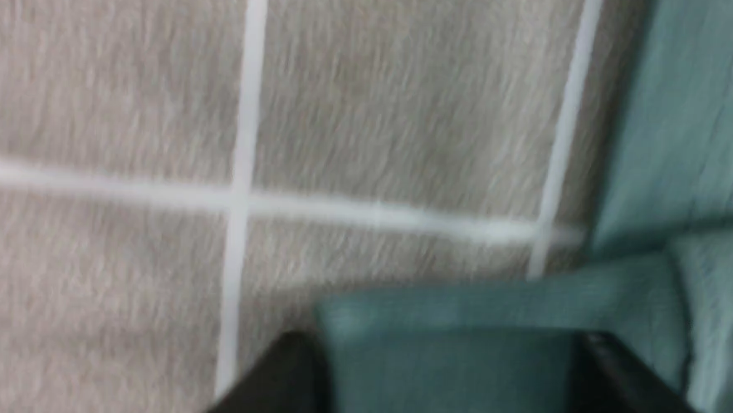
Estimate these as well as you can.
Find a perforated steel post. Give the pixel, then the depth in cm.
No perforated steel post visible
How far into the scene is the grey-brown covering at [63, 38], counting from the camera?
10.8cm
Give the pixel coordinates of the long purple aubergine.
Can't see any long purple aubergine
